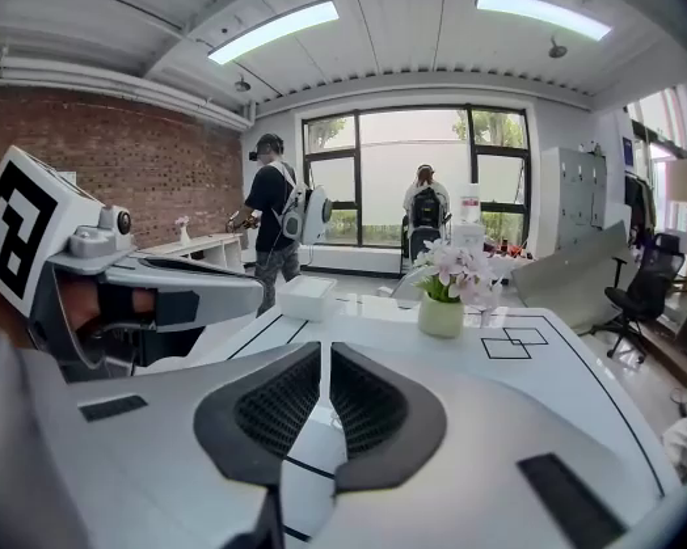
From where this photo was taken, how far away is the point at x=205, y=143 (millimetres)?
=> 2110
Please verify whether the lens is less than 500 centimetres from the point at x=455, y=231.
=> yep
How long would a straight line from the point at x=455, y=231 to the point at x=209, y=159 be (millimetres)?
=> 3542
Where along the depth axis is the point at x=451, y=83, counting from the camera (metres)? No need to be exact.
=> 1.70
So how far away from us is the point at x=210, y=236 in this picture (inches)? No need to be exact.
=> 95
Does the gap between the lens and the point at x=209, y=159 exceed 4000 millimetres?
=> nope
